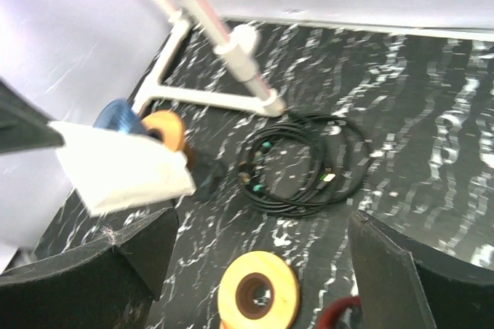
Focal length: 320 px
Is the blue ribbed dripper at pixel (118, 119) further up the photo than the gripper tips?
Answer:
Yes.
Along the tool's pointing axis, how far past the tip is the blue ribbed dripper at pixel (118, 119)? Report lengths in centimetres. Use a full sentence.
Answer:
Counting only the direction the gripper points, the blue ribbed dripper at pixel (118, 119) is ahead of the jaw tips by 24.5 cm.
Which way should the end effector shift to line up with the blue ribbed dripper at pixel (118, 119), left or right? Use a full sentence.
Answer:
Relative to my fingers, the blue ribbed dripper at pixel (118, 119) is on my left.
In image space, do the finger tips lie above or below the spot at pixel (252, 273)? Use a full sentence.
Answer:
The finger tips appear above the spot at pixel (252, 273) in the picture.
